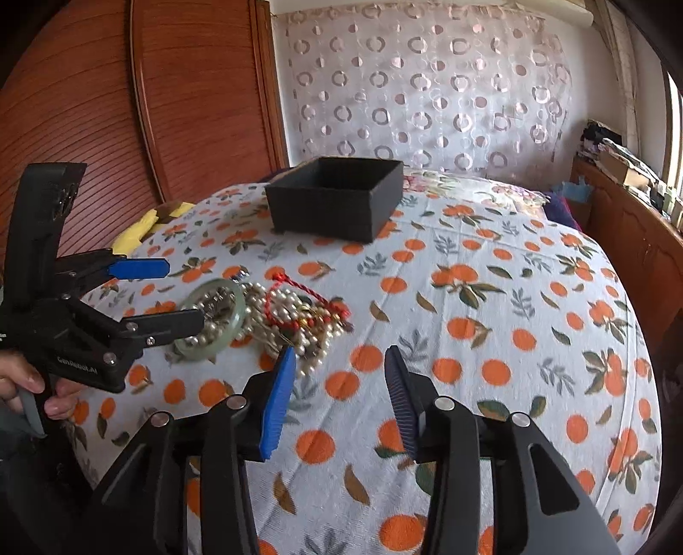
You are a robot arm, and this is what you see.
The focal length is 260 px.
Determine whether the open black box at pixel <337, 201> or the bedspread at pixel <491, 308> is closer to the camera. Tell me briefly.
The bedspread is closest.

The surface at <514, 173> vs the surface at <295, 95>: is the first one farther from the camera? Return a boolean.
False

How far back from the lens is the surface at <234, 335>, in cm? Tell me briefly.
17.6 cm.

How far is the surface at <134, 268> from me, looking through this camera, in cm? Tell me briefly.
Looks like 17.4 cm.

